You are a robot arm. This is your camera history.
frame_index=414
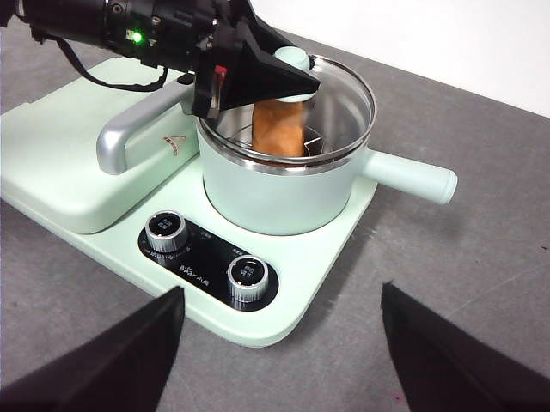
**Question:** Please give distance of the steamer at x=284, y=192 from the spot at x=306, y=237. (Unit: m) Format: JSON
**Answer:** {"answer_m": 0.066}

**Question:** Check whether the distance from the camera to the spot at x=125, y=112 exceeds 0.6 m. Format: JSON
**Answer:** {"answer": false}

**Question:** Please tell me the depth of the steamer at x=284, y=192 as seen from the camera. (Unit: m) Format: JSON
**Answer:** {"answer_m": 0.311}

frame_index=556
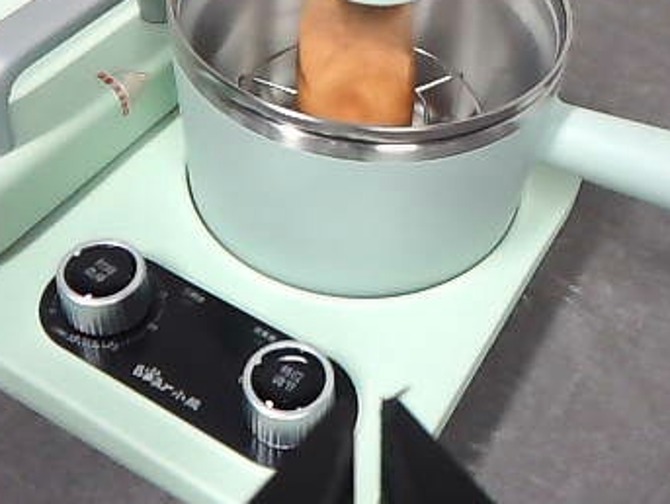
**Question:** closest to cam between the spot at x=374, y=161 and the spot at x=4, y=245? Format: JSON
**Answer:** {"answer": "spot at x=374, y=161"}

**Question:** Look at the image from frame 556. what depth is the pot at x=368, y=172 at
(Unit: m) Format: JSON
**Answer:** {"answer_m": 0.302}

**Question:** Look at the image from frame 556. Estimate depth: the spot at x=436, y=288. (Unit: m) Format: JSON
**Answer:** {"answer_m": 0.365}

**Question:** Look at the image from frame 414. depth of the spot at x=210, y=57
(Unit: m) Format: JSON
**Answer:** {"answer_m": 0.276}

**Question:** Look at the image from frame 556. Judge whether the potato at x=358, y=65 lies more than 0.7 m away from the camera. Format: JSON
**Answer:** {"answer": false}

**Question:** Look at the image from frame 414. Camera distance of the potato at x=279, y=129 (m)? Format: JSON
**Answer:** {"answer_m": 0.336}

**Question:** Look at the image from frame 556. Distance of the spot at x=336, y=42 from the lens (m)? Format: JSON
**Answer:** {"answer_m": 0.335}

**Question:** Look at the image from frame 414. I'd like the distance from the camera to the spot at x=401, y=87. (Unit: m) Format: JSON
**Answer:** {"answer_m": 0.642}

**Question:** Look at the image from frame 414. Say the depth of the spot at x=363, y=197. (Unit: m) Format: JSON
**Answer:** {"answer_m": 0.397}

